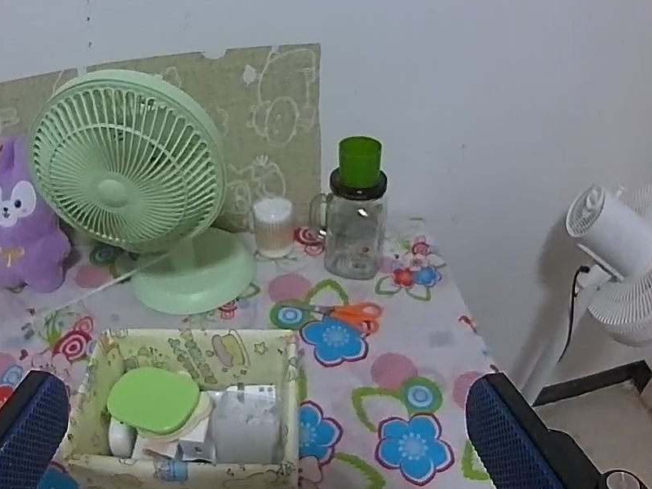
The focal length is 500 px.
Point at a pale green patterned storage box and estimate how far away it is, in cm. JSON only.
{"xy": [189, 481], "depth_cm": 36.2}
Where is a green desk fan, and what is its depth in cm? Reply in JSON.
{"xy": [141, 181], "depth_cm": 47.3}
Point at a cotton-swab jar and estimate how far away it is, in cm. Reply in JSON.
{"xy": [274, 227], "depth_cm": 69.1}
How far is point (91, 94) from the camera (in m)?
0.434
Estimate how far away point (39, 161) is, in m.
0.489
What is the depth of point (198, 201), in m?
0.506
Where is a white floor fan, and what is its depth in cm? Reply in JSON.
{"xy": [643, 262], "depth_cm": 63.3}
